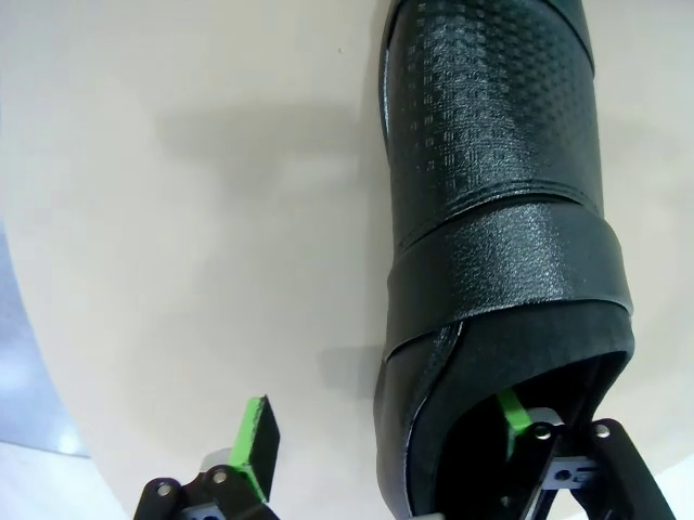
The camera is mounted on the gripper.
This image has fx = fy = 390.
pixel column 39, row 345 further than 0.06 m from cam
yes
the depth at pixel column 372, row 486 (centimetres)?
I'd say 21.7 cm.
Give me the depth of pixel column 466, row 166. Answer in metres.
About 0.091 m.
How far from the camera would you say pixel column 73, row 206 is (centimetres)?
13.8 cm.
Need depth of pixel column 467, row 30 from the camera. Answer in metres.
Approximately 0.093 m.
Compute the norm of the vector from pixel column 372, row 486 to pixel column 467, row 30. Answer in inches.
About 9.2 in apart.
